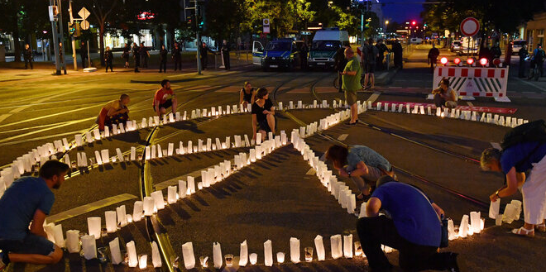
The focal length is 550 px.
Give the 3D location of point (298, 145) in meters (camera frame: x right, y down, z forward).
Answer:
(0.47, 0.19, 10.17)

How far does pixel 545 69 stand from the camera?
35649 millimetres

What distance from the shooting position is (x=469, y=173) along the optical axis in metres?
8.45

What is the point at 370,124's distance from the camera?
13.2m

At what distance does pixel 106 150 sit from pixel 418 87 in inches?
644

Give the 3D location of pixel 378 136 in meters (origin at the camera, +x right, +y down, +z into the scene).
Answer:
(2.24, 0.02, 11.53)

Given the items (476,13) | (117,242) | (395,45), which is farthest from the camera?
(476,13)

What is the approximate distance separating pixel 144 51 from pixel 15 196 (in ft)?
112

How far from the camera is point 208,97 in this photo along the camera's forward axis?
63.5ft

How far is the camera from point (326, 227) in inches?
239

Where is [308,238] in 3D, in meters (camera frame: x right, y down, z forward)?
(0.38, 1.09, 5.79)

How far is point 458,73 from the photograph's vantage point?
1848 centimetres

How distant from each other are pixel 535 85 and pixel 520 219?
19690mm

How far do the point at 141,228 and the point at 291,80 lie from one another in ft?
70.9

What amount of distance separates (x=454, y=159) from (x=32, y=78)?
88.2ft

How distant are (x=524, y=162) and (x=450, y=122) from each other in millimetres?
8316

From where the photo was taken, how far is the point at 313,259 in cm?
528

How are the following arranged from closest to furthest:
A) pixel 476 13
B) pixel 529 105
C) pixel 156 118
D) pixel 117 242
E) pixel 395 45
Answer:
1. pixel 117 242
2. pixel 156 118
3. pixel 529 105
4. pixel 395 45
5. pixel 476 13

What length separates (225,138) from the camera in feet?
37.6

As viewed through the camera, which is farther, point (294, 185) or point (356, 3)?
point (356, 3)

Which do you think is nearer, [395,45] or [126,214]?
[126,214]

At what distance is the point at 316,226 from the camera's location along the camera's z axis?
20.1ft

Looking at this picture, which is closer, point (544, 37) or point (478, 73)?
point (478, 73)
